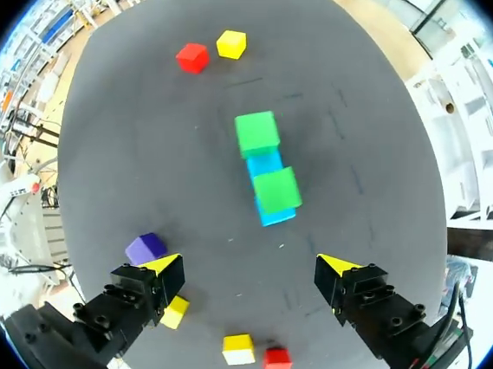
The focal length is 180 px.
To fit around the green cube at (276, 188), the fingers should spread 3.0 cm.
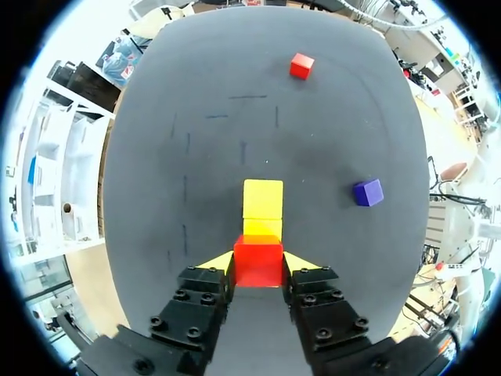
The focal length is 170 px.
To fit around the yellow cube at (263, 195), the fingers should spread 3.0 cm.
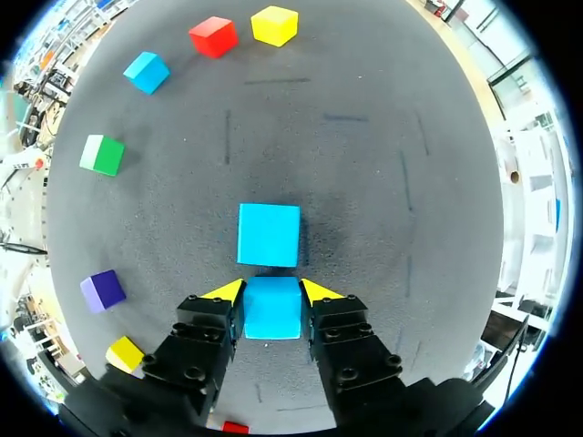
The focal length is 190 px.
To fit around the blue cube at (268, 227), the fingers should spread 2.8 cm.
